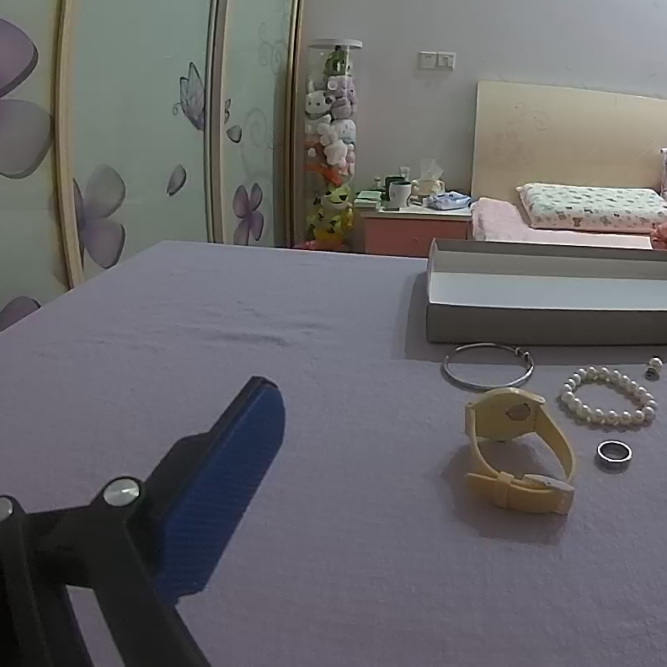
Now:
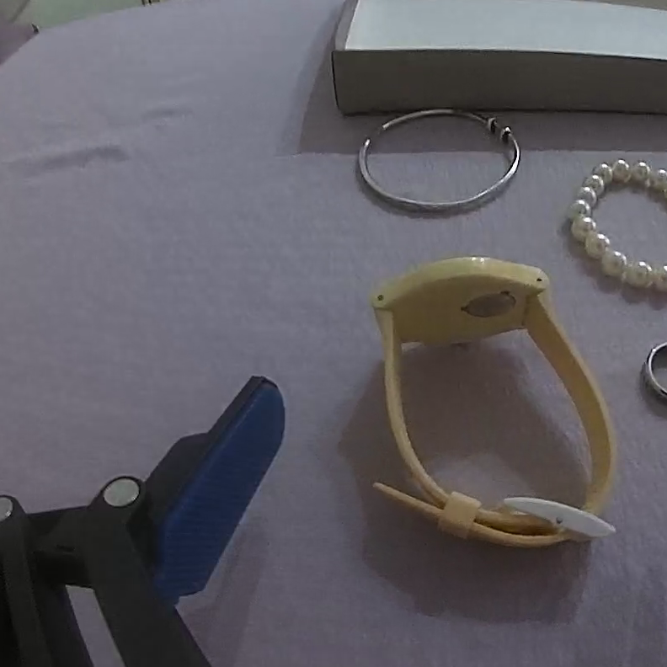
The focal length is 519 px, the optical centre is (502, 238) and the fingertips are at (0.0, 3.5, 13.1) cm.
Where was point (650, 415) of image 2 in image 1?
[599, 471]
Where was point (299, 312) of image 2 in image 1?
[416, 426]
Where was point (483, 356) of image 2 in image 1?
[514, 446]
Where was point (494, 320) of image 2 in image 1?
[520, 423]
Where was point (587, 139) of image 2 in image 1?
[576, 358]
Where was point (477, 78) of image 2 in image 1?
[511, 324]
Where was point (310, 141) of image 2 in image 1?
[411, 354]
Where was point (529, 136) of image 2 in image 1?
[540, 356]
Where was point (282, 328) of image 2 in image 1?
[408, 431]
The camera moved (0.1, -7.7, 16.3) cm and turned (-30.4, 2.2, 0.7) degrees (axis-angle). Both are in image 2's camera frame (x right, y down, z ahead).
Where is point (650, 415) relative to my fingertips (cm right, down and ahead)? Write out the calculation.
In image 1: (599, 471)
Lens distortion: too large to triangulate
Estimated depth ≈ 14.4 cm
Right of the camera ≈ 4.4 cm
Down from the camera ≈ 5.3 cm
From the fingertips = (right, down, depth) − fingertips = (4.4, 5.3, 14.4) − (0.0, 3.5, 13.1) = (4.4, 1.8, 1.3) cm
Between the fingers? no
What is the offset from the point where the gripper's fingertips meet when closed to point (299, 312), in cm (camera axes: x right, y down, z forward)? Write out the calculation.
In image 1: (416, 426)
Lens distortion: too large to triangulate
Estimated depth ≈ 16.0 cm
Right of the camera ≈ -6.7 cm
Down from the camera ≈ 2.4 cm
From the fingertips = (right, down, depth) − fingertips = (-6.7, 2.4, 16.0) − (0.0, 3.5, 13.1) = (-6.7, -1.1, 2.9) cm
Between the fingers? no
